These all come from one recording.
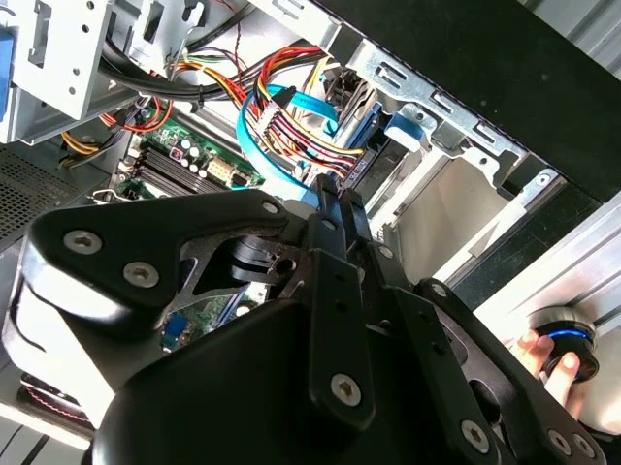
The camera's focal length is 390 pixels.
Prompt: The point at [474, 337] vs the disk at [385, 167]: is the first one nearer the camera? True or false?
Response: true

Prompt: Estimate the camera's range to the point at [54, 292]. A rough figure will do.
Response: ~0.07 m

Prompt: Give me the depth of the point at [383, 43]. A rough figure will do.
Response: ~0.14 m

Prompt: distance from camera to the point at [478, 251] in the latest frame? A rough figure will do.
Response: ~0.18 m

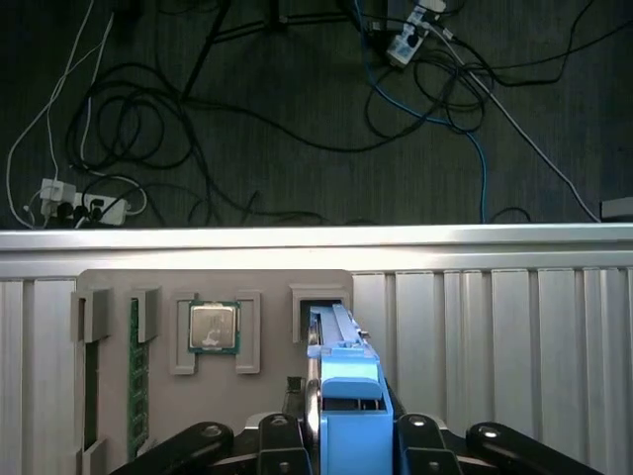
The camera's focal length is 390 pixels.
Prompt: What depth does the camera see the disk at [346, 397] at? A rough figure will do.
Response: ~0.12 m

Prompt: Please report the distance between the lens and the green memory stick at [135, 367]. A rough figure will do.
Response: ~0.27 m

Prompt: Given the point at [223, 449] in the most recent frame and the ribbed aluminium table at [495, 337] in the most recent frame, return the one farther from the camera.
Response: the ribbed aluminium table at [495, 337] in the most recent frame

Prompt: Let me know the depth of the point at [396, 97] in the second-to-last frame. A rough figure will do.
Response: ~0.15 m

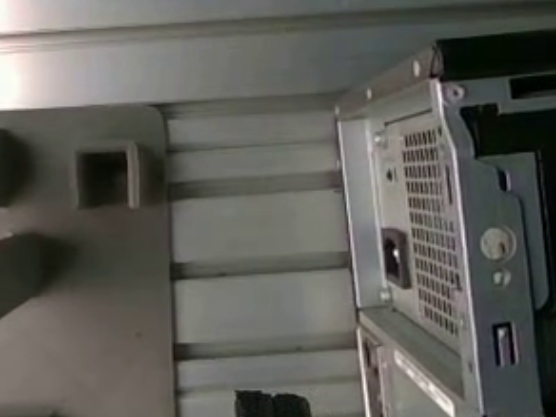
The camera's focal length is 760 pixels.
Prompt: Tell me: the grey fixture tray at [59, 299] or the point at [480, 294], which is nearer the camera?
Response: the point at [480, 294]

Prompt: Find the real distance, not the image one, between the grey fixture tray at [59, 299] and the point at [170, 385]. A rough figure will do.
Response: ~0.07 m

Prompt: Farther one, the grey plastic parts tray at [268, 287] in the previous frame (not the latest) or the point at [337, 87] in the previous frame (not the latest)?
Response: the point at [337, 87] in the previous frame (not the latest)

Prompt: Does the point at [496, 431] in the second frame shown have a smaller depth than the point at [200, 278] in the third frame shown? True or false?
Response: true

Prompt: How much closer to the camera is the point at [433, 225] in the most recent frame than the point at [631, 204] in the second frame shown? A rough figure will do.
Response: 0.84 m

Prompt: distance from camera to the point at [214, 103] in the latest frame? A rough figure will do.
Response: ~0.37 m

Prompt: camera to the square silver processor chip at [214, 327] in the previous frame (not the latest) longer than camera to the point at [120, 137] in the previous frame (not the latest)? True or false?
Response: false

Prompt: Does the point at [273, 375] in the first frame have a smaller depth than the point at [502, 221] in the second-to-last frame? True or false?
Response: true

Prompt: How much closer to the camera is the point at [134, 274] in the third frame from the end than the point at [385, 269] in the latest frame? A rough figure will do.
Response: 0.28 m

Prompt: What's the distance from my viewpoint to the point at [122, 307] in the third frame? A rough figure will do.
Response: ~0.37 m

